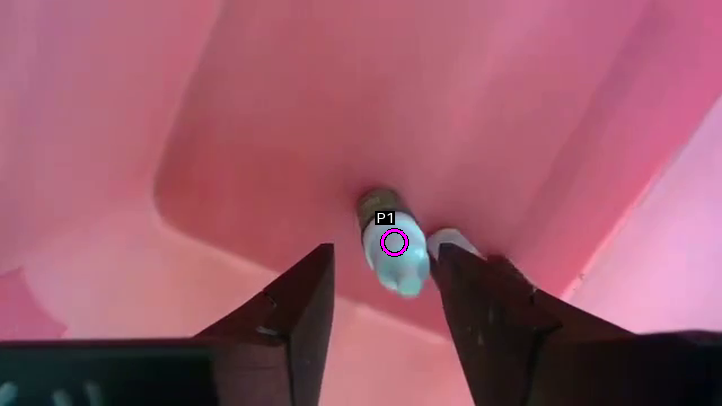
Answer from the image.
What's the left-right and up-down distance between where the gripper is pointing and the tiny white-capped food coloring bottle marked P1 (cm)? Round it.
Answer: Left: 0 cm, up: 1 cm
